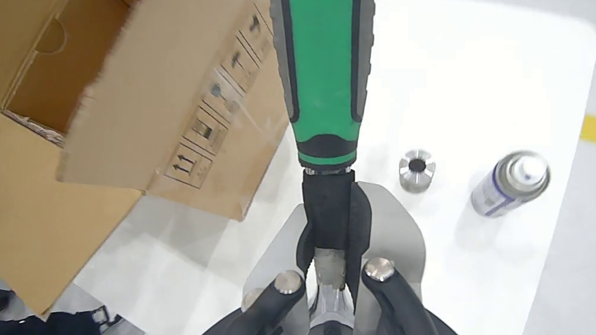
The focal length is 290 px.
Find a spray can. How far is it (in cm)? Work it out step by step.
Pixel: (510, 184)
Edge pixels: (498, 161), (521, 206)
Apparent span = √((521 − 498)² + (206 − 161)²) = 51 px
Actual span ≈ 4.6 cm
Distance from the camera = focal length × actual span / apparent span = 290 × 4.6 / 51 = 26.2 cm
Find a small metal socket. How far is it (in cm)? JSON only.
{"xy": [418, 168], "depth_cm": 30.5}
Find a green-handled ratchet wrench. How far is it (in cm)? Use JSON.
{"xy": [321, 27], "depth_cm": 6.9}
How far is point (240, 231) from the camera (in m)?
0.40
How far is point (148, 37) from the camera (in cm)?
16.3
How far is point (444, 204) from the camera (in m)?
0.34
